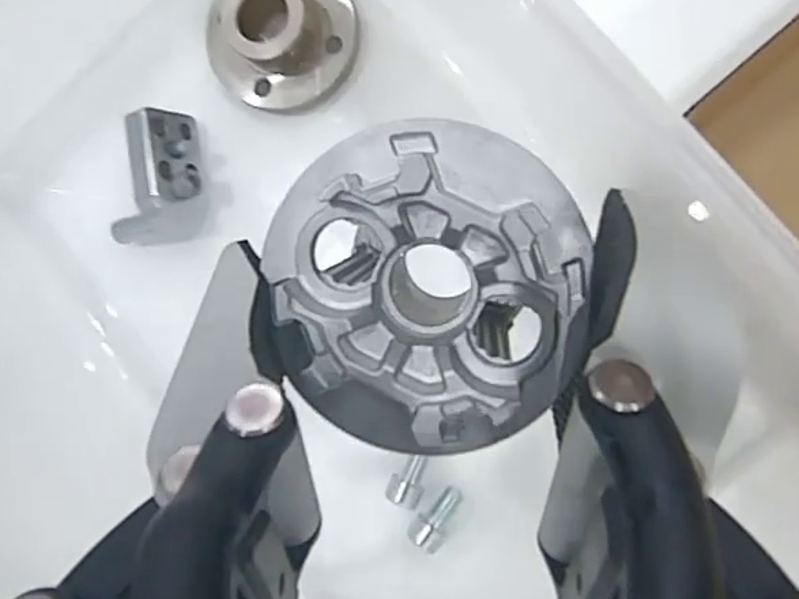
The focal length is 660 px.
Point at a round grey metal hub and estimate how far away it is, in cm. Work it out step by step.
Pixel: (376, 287)
Edges: (391, 126), (479, 446)
Size in pixels = √((479 − 391)² + (446 − 126)²) = 332 px
Actual size ≈ 5.6 cm
Distance = focal length × actual size / size in pixels = 660 × 5.6 / 332 = 11.1 cm
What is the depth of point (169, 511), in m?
0.075
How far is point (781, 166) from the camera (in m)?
0.223
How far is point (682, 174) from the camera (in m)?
0.152
